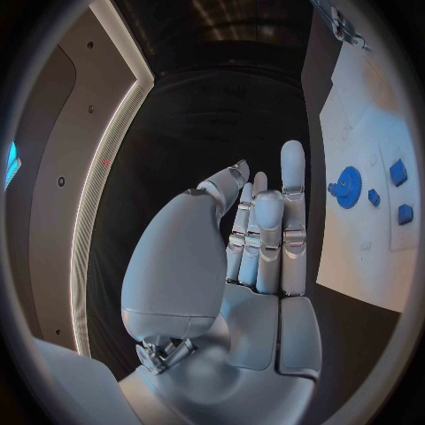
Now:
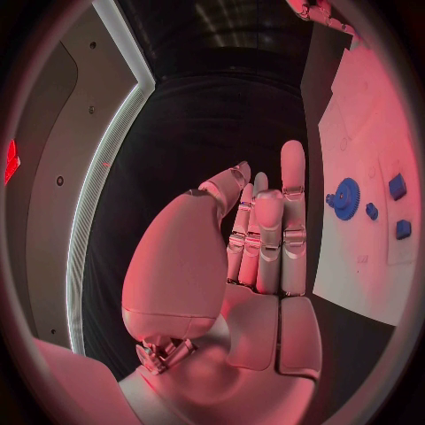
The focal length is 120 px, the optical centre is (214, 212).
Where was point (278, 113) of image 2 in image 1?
[278, 105]
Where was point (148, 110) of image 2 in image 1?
[147, 107]
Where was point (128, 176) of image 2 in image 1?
[129, 173]
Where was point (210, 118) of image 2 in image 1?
[210, 112]
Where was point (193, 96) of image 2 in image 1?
[192, 90]
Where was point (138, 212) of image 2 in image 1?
[140, 209]
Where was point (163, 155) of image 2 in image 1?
[164, 151]
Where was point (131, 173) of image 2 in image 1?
[132, 170]
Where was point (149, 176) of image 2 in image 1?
[150, 172]
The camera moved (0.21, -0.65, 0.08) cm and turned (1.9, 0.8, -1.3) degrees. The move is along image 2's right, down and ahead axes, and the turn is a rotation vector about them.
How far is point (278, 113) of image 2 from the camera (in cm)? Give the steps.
Same point in image 1: (278, 105)
Lens distortion: too large to triangulate
Depth by eye ≈ 63.2 cm
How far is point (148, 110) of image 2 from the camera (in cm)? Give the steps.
Same point in image 1: (147, 107)
Lens distortion: too large to triangulate
Depth by eye ≈ 115.1 cm
